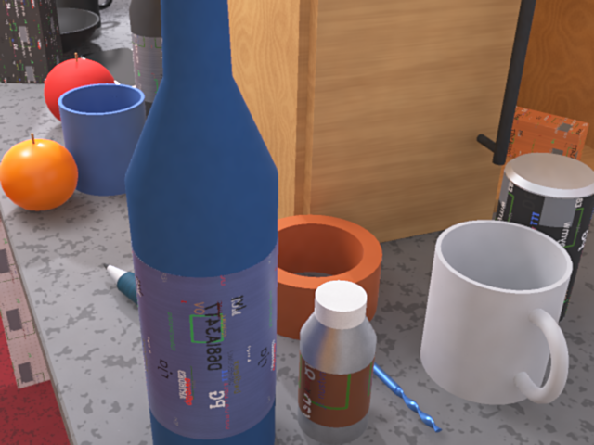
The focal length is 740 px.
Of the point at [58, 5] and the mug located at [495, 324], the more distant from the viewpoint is the point at [58, 5].
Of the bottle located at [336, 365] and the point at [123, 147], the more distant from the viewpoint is the point at [123, 147].
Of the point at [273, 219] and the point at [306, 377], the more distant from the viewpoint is the point at [306, 377].
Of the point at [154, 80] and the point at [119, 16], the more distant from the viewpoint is the point at [119, 16].
